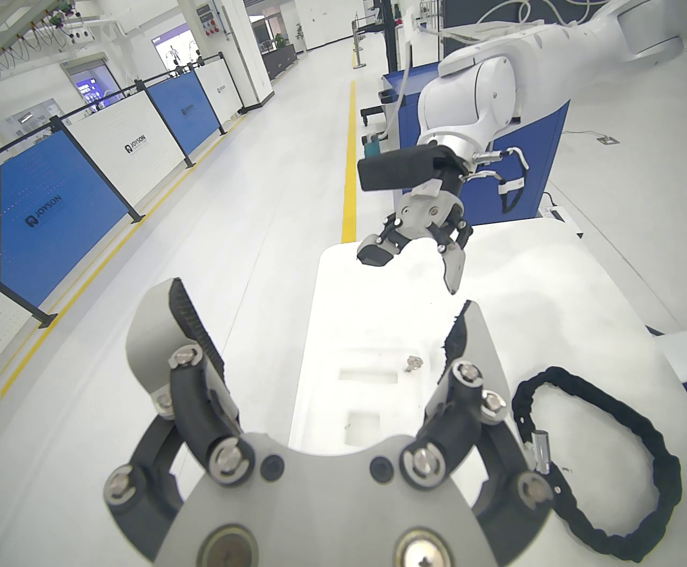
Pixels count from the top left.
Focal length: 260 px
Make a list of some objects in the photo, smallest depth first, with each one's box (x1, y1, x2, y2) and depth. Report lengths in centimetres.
- small silver key: [404, 355, 423, 373]; 40.9 cm
- blue partition panel: [384, 63, 568, 225]; 94.7 cm
- white power strip: [537, 206, 583, 238]; 135.8 cm
- white partition panel: [69, 93, 184, 206]; 288.4 cm
- blue partition panel: [148, 72, 220, 154]; 374.2 cm
- white partition panel: [195, 59, 242, 123]; 447.7 cm

